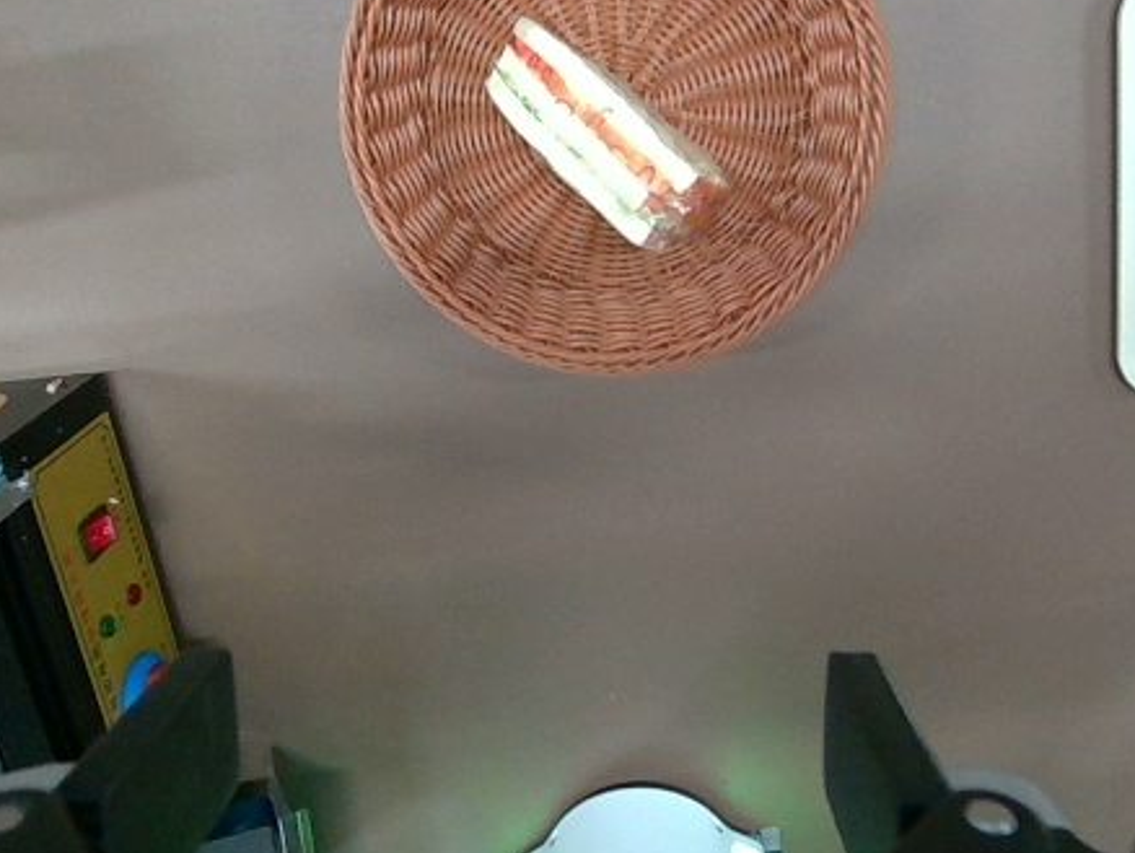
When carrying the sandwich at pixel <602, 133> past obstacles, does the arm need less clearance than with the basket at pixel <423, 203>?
Yes.
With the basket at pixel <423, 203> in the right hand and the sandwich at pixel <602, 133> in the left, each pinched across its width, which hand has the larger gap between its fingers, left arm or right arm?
Right arm.
